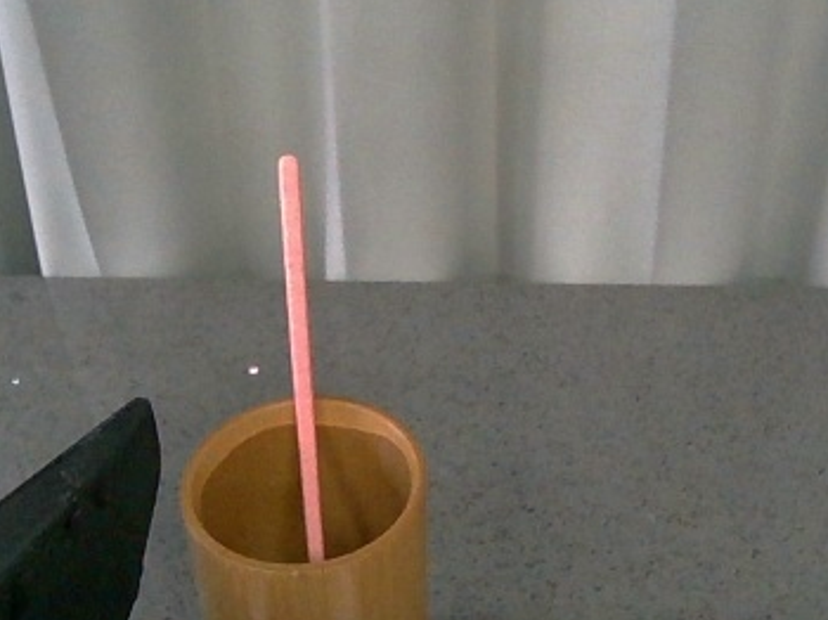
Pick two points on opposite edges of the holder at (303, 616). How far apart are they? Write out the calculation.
Physical size: about 7.4 cm
Edges: (201, 588), (426, 582)
Size in the image = sqrt((426 - 201)^2 + (588 - 582)^2) = 225 px
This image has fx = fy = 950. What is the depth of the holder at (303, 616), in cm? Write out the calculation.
Distance from the camera = focal length * physical size / size in the image = 950 * 7.4 / 225 = 31.2 cm
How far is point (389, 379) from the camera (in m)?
0.556
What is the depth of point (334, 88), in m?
0.571
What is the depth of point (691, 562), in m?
0.439
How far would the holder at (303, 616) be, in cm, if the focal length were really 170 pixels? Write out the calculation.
Distance from the camera = focal length * physical size / size in the image = 170 * 7.4 / 225 = 5.6 cm
